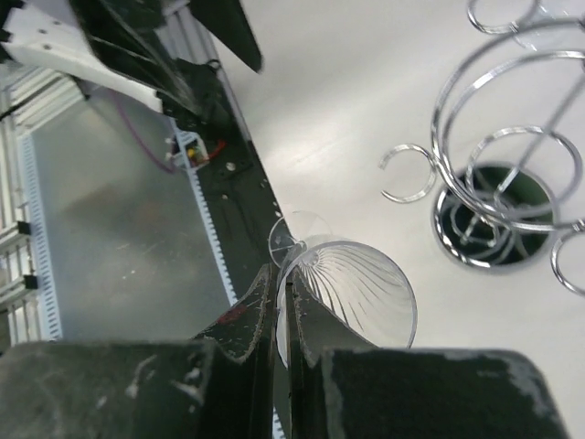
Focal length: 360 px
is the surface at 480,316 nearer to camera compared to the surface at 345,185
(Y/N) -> Y
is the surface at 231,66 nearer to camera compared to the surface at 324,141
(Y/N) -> N
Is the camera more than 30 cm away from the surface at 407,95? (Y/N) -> Y
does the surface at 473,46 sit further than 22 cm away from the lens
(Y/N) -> Y
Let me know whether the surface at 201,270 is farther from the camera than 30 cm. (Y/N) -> Y
